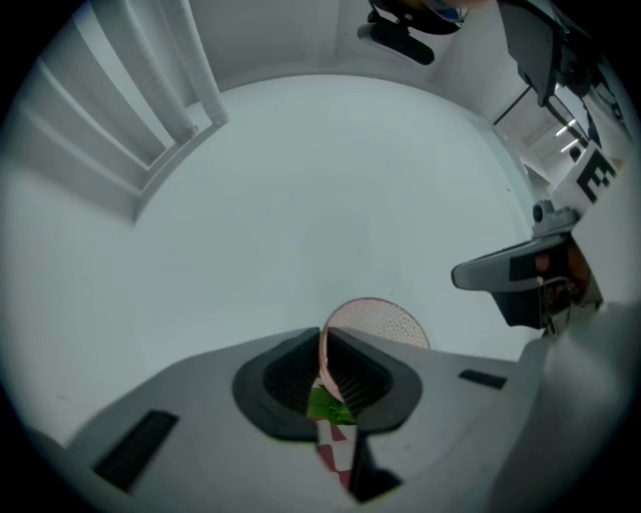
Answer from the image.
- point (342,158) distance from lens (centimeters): 53.1
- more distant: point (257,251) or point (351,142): point (351,142)
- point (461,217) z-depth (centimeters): 53.7
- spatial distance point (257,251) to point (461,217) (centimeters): 84.4
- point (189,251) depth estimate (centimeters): 41.7
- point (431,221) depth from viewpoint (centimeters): 51.1
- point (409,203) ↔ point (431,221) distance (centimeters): 11.4
